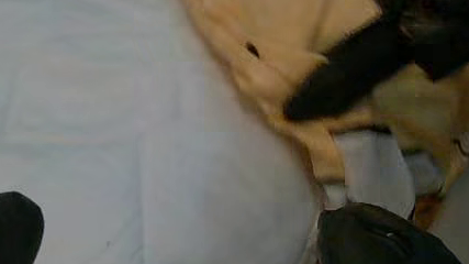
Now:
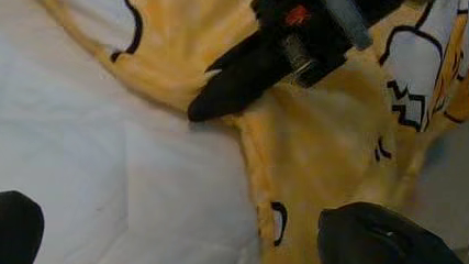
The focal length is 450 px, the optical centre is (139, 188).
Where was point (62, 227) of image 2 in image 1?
[70, 263]
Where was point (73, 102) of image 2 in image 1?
[84, 119]
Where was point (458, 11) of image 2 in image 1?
out of view
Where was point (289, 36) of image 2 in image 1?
moved
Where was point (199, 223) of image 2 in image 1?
[227, 254]
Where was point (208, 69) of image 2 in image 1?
moved
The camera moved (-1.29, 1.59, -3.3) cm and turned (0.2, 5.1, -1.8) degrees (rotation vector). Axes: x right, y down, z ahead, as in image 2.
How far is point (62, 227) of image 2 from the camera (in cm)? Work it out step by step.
In image 1: (70, 263)
Lens distortion: small
Without the rotation = (70, 263) rotated by (-0.2, -5.1, 1.8) degrees = (26, 263)
Disparity in x = 26 - 62 = -36 px
Pixels from centre = 26 - 139 = -113 px
Depth = (focal length × move right - pixels from centre × move ahead) / disparity = (450 × (-1.29) - (-113) × (-3.3)) / (-36) = (-580.5 - 372.9) / (-36) = -953.4 / (-36) = 26.5 cm
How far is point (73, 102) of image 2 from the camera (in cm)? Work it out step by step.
In image 1: (84, 119)
Lens distortion: small
Without the rotation = (84, 119) rotated by (-0.2, -5.1, 1.8) degrees = (45, 117)
Disparity in x = 45 - 73 = -28 px
Pixels from centre = 45 - 139 = -94 px
Depth = (focal length × move right - pixels from centre × move ahead) / disparity = (450 × (-1.29) - (-94) × (-3.3)) / (-28) = (-580.5 - 310.2) / (-28) = -890.7 / (-28) = 31.8 cm
